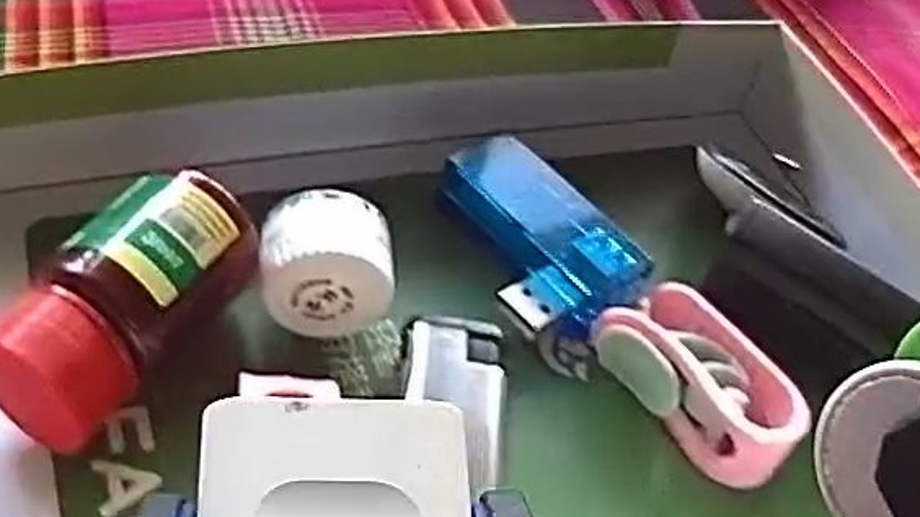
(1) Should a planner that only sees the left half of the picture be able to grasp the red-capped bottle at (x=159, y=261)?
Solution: yes
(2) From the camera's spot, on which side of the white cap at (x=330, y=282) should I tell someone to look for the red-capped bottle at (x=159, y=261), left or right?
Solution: left
